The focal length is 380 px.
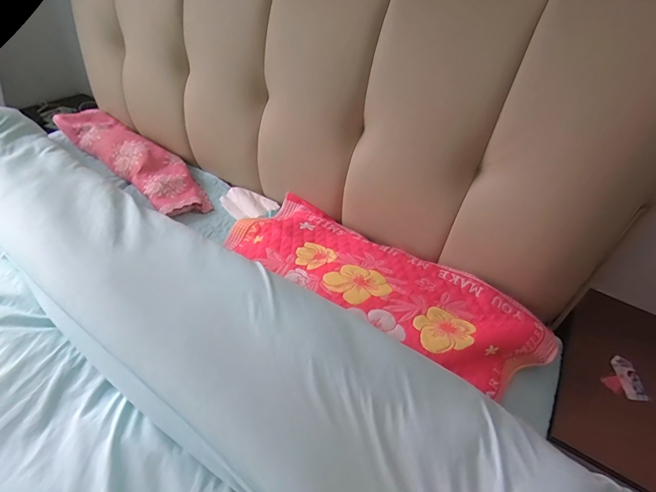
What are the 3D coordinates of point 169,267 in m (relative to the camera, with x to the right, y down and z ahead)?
(-0.293, 0.041, 0.704)

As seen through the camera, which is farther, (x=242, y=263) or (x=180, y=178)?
(x=180, y=178)

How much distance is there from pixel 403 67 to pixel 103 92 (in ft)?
3.421

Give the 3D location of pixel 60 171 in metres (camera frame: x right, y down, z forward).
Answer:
(-0.720, -0.201, 1.022)

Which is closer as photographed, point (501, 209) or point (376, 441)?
point (376, 441)

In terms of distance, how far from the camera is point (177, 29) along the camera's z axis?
3.437ft

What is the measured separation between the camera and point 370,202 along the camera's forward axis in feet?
3.449

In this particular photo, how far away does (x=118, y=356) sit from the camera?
1.954 feet

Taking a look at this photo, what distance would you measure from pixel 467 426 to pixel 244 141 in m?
0.931

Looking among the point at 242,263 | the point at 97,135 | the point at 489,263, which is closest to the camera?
the point at 242,263

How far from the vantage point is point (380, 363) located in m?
0.613

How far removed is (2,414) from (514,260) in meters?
1.165

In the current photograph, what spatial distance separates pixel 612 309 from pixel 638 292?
7.3 cm

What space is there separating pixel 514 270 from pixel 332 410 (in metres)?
0.759

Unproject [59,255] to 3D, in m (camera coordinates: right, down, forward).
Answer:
(-0.514, 0.019, 0.726)

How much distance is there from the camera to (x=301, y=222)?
3.243 feet

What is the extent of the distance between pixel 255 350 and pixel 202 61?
33.18 inches

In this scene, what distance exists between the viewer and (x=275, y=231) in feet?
3.078

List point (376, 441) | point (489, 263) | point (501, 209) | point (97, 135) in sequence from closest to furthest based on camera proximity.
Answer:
point (376, 441) < point (501, 209) < point (489, 263) < point (97, 135)

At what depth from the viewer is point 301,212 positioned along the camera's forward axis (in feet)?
3.439

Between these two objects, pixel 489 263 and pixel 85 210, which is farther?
pixel 489 263

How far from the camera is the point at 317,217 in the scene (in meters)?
1.024

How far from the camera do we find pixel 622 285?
0.979m
